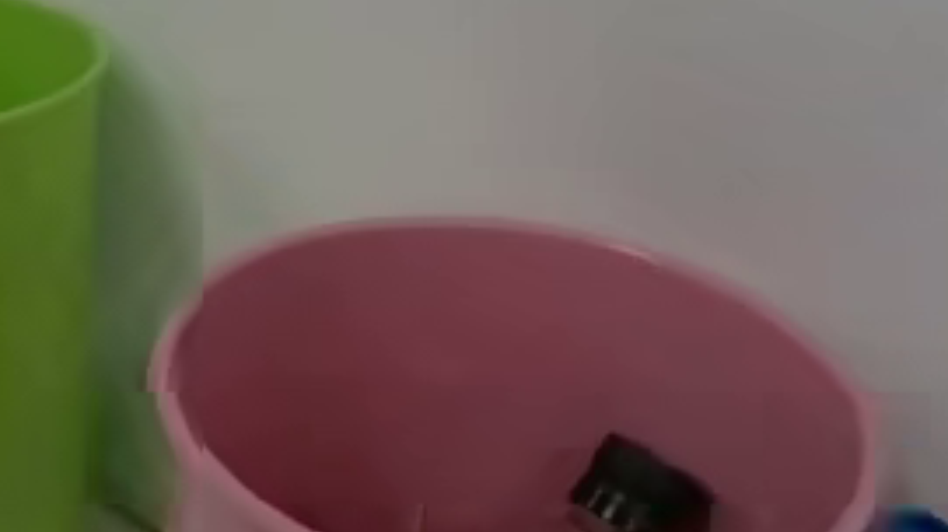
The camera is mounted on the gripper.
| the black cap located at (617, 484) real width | 21mm. |
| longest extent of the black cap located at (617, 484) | 32mm. |
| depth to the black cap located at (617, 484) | 386mm. |
